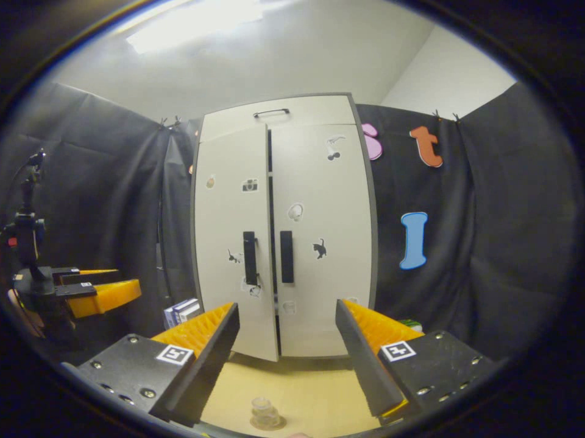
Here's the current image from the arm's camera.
Q1. Of point [359, 322] and point [305, 289], which is a longer way from the camera?
A1. point [305, 289]

Q2. which is deeper point [403, 350] or point [319, 151]
A2. point [319, 151]

Q3. I want to know how far point [147, 135] is from the camera. Report lengths in m. Number only.
A3. 0.736

Q4. Check if point [422, 115] is closer to camera than point [322, 129]. (yes/no)
A4. No

